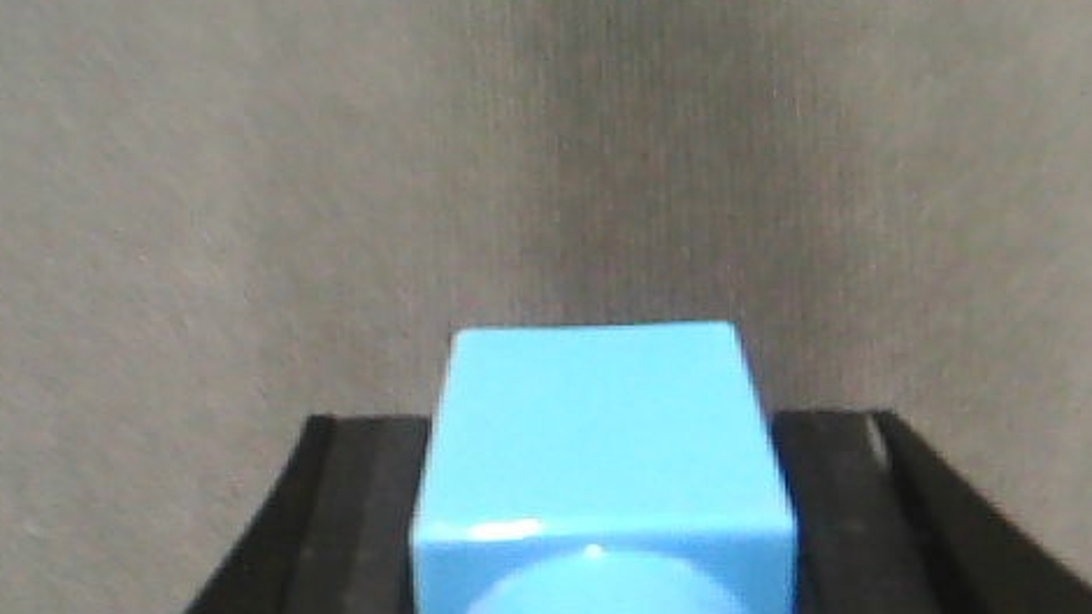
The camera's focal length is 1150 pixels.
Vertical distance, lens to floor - 0.250 m
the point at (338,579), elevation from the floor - 0.160 m
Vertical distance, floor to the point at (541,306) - 0.000 m
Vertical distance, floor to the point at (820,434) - 0.145 m
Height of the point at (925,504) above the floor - 0.154 m
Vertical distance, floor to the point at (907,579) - 0.159 m
